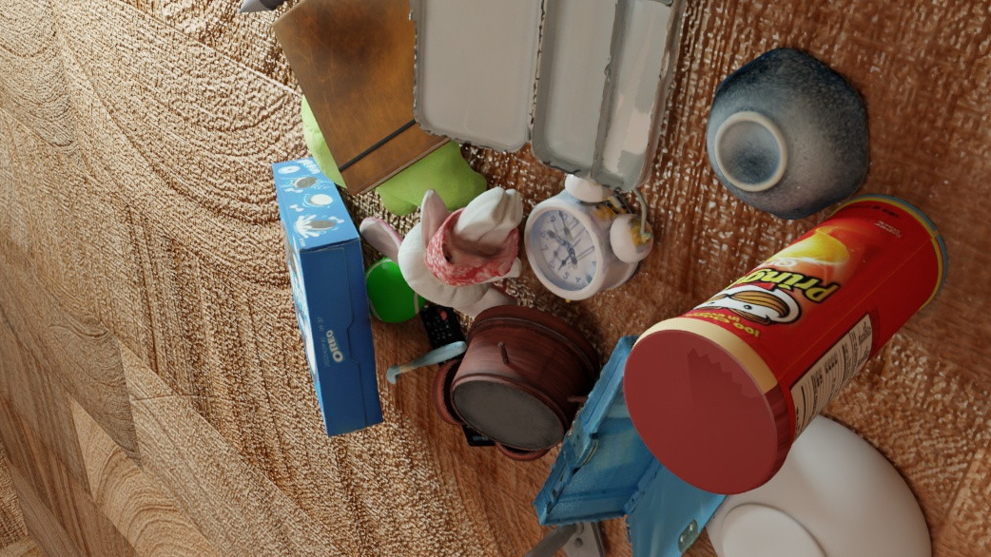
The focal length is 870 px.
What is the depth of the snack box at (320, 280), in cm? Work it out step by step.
Opposite edges: (308, 158), (354, 431)
Real size ≈ 27.4 cm
Apparent size = √((354 − 308)² + (431 − 158)²) = 277 px
Depth = focal length × real size ÷ apparent size = 870 × 27.4 ÷ 277 = 86.1 cm
